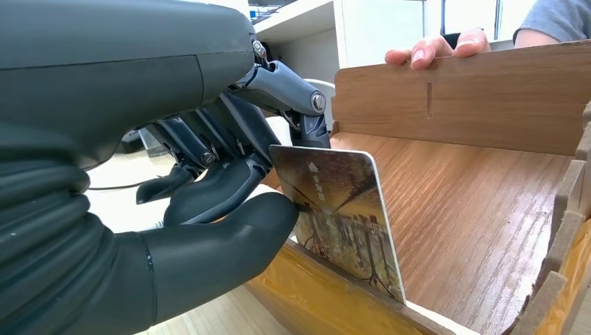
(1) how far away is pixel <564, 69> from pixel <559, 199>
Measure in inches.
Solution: In the real scene, pixel <559, 199> and pixel <564, 69> are separated by 4.2 inches, point to point.
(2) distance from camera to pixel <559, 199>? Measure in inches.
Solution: The z-distance from the camera to pixel <559, 199> is 4.1 inches.
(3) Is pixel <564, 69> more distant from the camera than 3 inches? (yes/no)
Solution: Yes.
